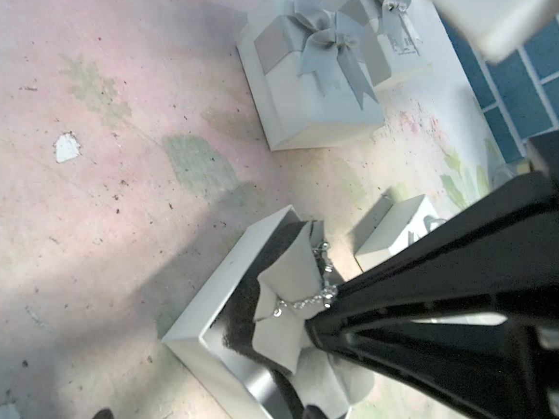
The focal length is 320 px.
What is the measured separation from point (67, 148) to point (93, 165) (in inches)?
0.43

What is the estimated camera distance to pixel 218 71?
0.597 feet

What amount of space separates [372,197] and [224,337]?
0.17 metres

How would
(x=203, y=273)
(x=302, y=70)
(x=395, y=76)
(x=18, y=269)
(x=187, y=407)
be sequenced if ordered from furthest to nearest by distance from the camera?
(x=395, y=76) → (x=302, y=70) → (x=203, y=273) → (x=187, y=407) → (x=18, y=269)

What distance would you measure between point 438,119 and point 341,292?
32.0 centimetres

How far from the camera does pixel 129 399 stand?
10.2 centimetres

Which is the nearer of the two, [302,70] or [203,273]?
[203,273]

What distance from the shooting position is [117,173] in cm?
12.3

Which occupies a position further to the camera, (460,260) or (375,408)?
(375,408)

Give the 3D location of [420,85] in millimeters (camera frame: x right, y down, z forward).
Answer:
(138, -119, 384)

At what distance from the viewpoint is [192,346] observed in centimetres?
10.8

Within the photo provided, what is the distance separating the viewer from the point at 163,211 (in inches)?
5.23

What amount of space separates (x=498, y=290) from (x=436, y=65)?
40.6cm

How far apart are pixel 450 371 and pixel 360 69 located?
0.529ft

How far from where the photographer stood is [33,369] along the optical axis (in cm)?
8.5

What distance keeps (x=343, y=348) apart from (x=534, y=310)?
0.06 metres

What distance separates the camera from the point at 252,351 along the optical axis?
0.370 ft

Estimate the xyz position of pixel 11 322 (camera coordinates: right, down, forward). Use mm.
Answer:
(-83, 33, 84)

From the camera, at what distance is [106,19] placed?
141 millimetres

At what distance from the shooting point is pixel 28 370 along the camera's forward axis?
84 millimetres

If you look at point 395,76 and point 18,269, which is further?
point 395,76

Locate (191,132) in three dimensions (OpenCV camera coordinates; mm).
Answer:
(-45, -35, 156)

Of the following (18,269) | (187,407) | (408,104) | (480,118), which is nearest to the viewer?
(18,269)
